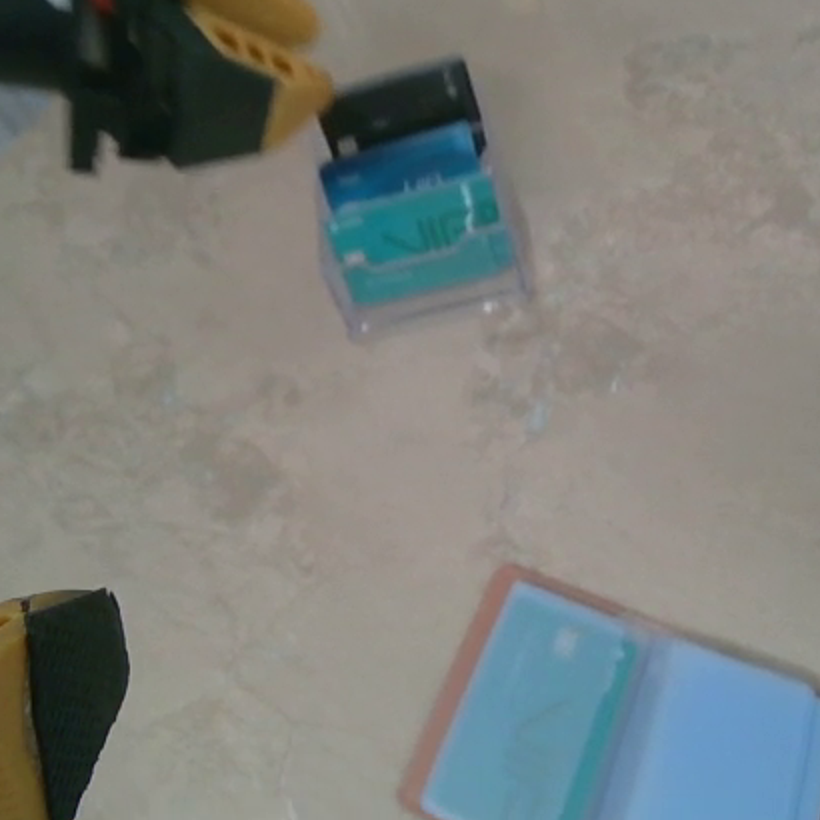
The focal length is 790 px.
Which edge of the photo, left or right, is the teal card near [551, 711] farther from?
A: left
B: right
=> A
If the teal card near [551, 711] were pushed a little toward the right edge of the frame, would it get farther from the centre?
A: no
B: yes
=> B
